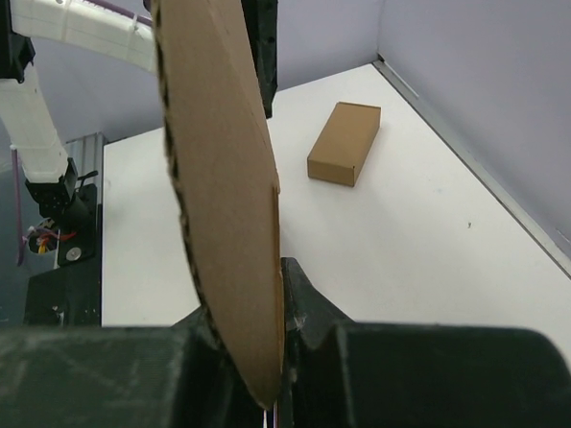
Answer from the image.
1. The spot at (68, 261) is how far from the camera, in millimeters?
689 mm
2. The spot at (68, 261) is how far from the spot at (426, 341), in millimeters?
781 mm
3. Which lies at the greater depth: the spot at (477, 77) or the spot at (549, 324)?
the spot at (477, 77)
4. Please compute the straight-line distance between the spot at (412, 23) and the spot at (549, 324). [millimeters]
638 mm
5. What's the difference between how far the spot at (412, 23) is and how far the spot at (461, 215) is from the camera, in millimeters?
163 mm
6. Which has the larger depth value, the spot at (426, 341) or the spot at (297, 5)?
the spot at (297, 5)
